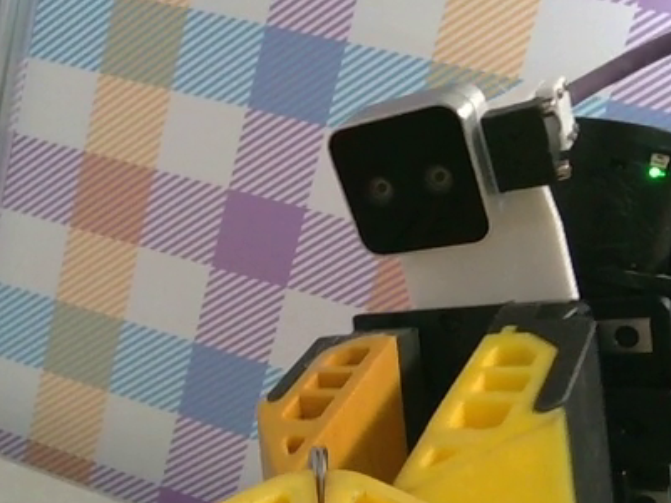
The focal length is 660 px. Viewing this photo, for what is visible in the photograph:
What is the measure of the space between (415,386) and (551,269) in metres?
0.050

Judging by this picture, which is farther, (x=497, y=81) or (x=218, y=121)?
(x=218, y=121)

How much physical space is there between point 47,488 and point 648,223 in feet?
2.098

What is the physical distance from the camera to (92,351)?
0.754 meters

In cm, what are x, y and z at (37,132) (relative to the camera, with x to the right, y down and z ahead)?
(-34.2, -13.6, 74.3)

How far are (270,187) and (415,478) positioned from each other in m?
0.608

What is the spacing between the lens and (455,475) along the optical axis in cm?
11.4

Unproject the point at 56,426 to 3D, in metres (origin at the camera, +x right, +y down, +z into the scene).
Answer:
(-0.333, 0.209, 0.766)

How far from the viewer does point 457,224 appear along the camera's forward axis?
0.188 m

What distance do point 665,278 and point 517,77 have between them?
17.96 inches

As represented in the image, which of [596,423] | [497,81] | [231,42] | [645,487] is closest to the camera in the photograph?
[596,423]

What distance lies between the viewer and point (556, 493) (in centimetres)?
11.8

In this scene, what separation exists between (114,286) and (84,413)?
15.8cm

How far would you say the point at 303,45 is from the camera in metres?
0.687

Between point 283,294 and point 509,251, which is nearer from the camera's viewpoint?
point 509,251

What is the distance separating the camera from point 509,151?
176 millimetres

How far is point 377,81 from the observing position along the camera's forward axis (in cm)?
67.8

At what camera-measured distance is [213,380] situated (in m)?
0.732

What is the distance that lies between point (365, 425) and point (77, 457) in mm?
714

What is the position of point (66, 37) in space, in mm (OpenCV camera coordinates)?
(-302, -240, 729)

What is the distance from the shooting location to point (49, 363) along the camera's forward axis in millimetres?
763

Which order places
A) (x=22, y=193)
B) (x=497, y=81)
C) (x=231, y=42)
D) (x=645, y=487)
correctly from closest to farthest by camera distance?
(x=645, y=487) < (x=497, y=81) < (x=231, y=42) < (x=22, y=193)
